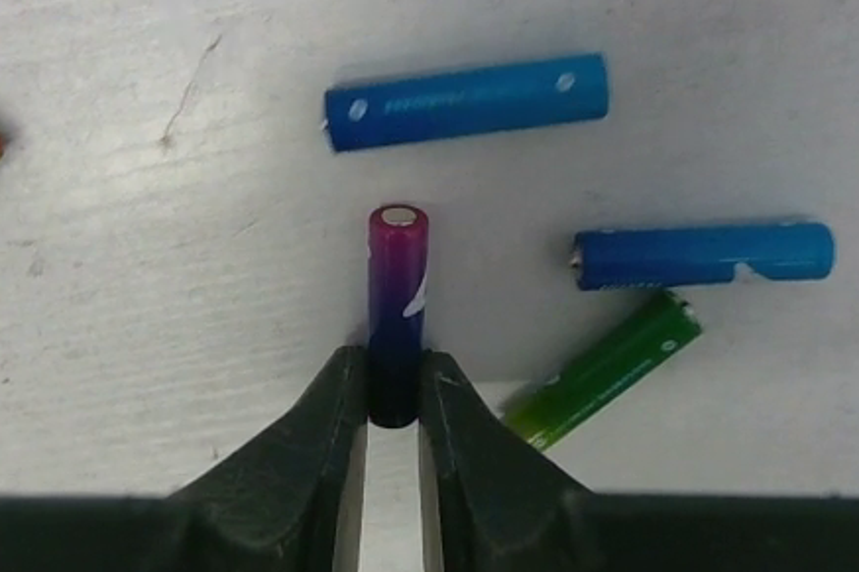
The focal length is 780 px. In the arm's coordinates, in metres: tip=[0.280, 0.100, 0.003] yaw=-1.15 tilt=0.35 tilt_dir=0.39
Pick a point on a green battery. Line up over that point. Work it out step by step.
Green battery: pixel (661, 325)
Where the gripper would land: (391, 366)
Error right in the picture ≈ 0.047 m
Error up in the picture ≈ 0.014 m
Picture right, in the arm's axes = (cos(yaw), sin(yaw)) = (cos(-1.15), sin(-1.15)) = (0.408, -0.913)
Picture up, in the arm's axes = (-sin(yaw), cos(yaw)) = (0.913, 0.408)
Move = error right × picture right + error up × picture up = 0.047 × (0.408, -0.913) + 0.014 × (0.913, 0.408) = (0.032, -0.037) m
Target = tip + move = (0.280, 0.100) + (0.032, -0.037) = (0.312, 0.063) m
Length of the move = √(0.032² + (-0.037)²) = 0.049 m
Lined up before moving (within 0.02 m)? 0.049 ≥ 0.02, so no
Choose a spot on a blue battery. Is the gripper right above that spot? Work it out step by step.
Blue battery: pixel (549, 93)
Where the gripper would land: (391, 366)
Error right in the picture ≈ 0.024 m
Error up in the picture ≈ 0.056 m
Picture right, in the arm's axes = (cos(yaw), sin(yaw)) = (cos(-1.15), sin(-1.15)) = (0.408, -0.913)
Picture up, in the arm's axes = (-sin(yaw), cos(yaw)) = (0.913, 0.408)
Move = error right × picture right + error up × picture up = 0.024 × (0.408, -0.913) + 0.056 × (0.913, 0.408) = (0.061, 0.001) m
Target = tip + move = (0.280, 0.100) + (0.061, 0.001) = (0.341, 0.101) m
Length of the move = √(0.061² + 0.001²) = 0.061 m
Lined up (within 0.02 m)? 0.061 ≥ 0.02, so no
